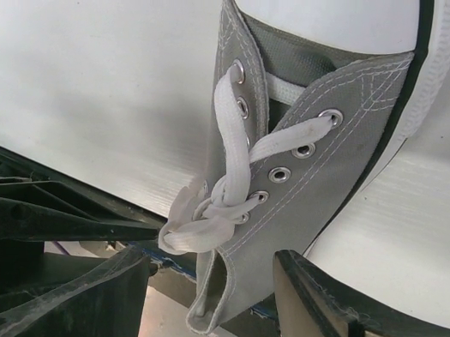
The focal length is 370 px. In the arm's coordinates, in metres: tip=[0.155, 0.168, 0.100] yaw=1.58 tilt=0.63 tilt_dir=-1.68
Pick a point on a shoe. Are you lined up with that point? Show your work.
Shoe: pixel (318, 92)
Going straight down, the gripper lands at: (248, 207)
Offset right in the image ≈ 0.014 m
Offset up in the image ≈ 0.055 m
Image right, in the arm's axes = (cos(yaw), sin(yaw)) = (cos(1.58), sin(1.58)) = (-0.009, 1.000)
Image up, in the arm's axes = (-sin(yaw), cos(yaw)) = (-1.000, -0.009)
Move = offset right · image right + offset up · image up = 0.014 · (-0.009, 1.000) + 0.055 · (-1.000, -0.009) = (-0.055, 0.014) m
Target = tip + move = (0.155, 0.168) + (-0.055, 0.014) = (0.100, 0.182) m
Distance to move = √((-0.055)² + 0.014²) = 0.057 m
Lined up (within 0.02 m)? 0.057 ≥ 0.02, so no
